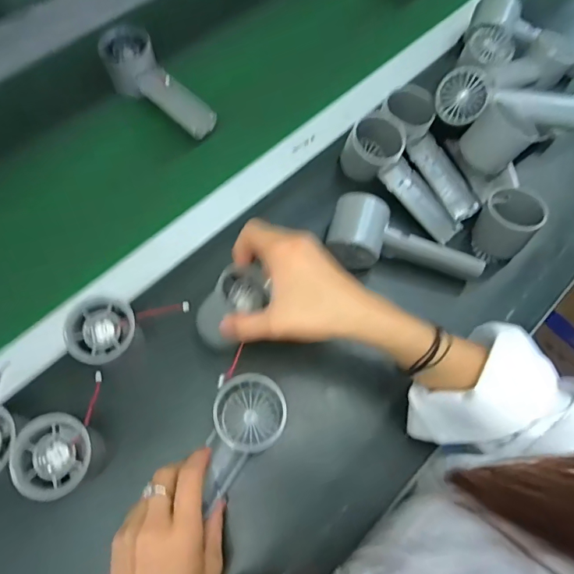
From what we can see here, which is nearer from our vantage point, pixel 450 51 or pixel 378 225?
pixel 378 225

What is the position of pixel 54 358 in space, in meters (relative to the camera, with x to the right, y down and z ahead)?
(-0.206, 0.063, 0.390)

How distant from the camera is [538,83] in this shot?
1.793 ft

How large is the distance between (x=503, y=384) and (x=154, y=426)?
30.2cm

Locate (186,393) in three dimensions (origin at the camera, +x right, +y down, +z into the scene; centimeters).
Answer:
(-9.9, 10.4, 43.0)

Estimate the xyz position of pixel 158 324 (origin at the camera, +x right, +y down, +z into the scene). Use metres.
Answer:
(-0.124, 0.036, 0.425)

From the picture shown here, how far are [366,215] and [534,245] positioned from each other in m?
0.219

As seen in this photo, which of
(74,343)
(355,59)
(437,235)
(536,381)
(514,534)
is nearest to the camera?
(514,534)

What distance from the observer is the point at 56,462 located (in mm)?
336

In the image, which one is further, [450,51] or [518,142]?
[450,51]

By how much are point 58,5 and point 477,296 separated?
0.652 metres

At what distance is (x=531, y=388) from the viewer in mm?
328

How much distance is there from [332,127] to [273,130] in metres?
0.355

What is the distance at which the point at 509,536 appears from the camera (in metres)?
0.202

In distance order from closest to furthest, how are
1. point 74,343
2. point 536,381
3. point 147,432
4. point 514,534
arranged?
point 514,534
point 536,381
point 74,343
point 147,432

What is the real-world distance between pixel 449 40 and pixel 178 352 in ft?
1.746

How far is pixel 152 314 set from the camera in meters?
0.423

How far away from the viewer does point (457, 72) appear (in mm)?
457

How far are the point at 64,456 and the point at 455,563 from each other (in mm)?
282

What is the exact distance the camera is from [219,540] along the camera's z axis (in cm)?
32.6

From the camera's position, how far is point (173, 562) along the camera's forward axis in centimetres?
28.3

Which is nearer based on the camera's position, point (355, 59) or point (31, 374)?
point (31, 374)

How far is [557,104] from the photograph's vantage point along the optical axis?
0.444m
